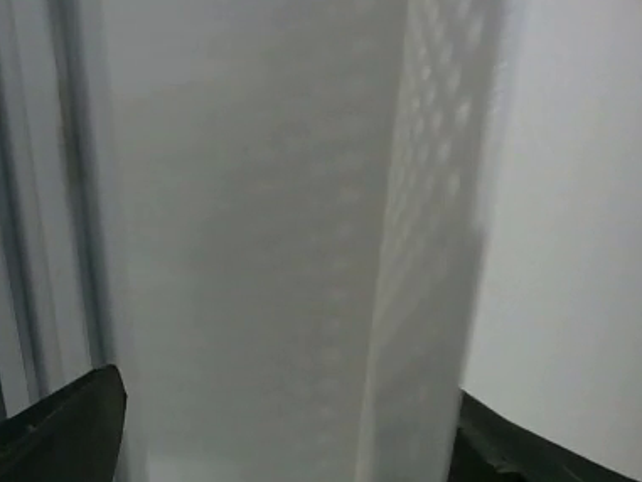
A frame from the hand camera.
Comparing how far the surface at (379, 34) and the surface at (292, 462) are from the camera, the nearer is the surface at (379, 34).
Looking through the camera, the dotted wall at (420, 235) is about 16.6 cm away.
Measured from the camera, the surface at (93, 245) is 17.5 cm away.
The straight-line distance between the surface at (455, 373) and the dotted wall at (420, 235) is 3.7 cm.
